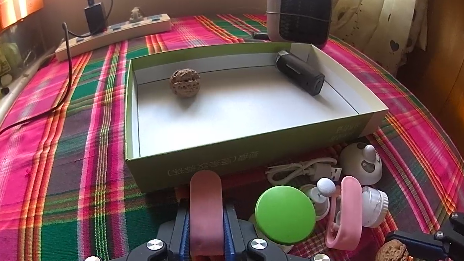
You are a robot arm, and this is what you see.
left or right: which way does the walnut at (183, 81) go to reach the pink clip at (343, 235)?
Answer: right
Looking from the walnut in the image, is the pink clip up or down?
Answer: down
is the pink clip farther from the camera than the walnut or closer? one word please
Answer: closer
